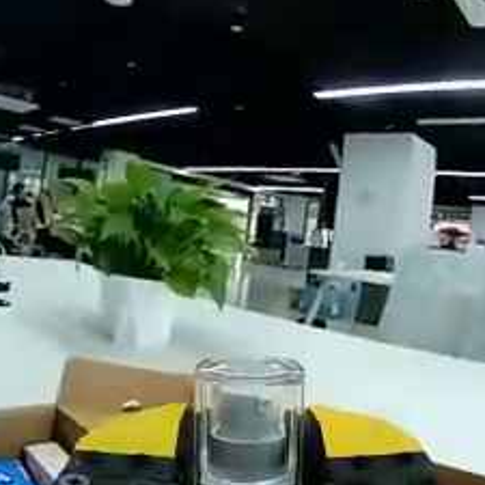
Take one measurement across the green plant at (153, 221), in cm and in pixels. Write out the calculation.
Real size ≈ 18.9 cm
Edges: (132, 276), (170, 180)
Size in the image = √((170 - 132)² + (276 - 180)²) = 103 px
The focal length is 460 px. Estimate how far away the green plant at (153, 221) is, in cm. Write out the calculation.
Depth = focal length · real size / size in the image = 460 · 18.9 / 103 = 84.4 cm
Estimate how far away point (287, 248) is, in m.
5.417
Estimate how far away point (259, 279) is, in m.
5.362
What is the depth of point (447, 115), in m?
4.831
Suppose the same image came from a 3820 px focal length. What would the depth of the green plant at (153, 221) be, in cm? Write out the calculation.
Depth = focal length · real size / size in the image = 3820 · 18.9 / 103 = 701.0 cm
